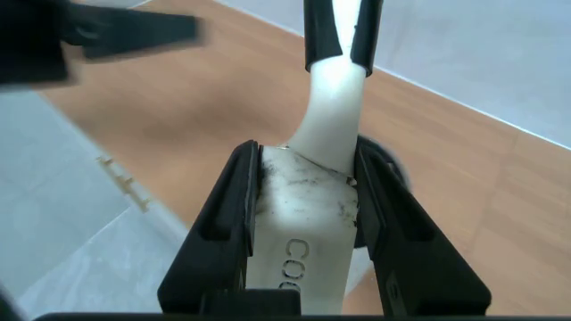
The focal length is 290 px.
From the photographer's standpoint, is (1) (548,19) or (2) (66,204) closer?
(1) (548,19)

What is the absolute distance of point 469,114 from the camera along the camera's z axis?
0.688 metres

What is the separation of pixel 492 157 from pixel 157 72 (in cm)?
83.5

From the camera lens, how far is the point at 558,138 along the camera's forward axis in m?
0.606

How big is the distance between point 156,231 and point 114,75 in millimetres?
818

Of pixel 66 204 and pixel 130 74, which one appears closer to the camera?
pixel 130 74

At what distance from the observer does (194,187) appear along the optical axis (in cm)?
55.1

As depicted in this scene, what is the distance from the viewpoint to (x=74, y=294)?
47.40 inches

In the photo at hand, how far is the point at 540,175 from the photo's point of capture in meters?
0.590

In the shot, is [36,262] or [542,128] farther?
[36,262]

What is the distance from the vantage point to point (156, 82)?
0.753 metres

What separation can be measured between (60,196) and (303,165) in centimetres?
122.7

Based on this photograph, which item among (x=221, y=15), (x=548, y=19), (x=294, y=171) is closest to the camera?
(x=294, y=171)

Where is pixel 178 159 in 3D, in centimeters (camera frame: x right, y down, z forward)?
(-21.1, -0.2, 59.4)

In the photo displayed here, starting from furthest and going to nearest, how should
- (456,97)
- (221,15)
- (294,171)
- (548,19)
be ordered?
(221,15) → (456,97) → (548,19) → (294,171)

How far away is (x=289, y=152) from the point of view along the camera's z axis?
140 mm

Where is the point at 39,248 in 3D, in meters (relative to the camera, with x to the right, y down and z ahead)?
(-0.922, 0.336, 1.101)

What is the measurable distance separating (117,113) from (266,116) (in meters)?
0.348

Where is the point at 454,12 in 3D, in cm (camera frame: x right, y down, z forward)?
(34.5, -29.5, 57.8)

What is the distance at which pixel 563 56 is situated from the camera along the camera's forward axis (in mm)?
520

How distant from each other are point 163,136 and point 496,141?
0.738 m

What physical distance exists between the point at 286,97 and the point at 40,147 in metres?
0.803

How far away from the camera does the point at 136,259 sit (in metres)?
1.283
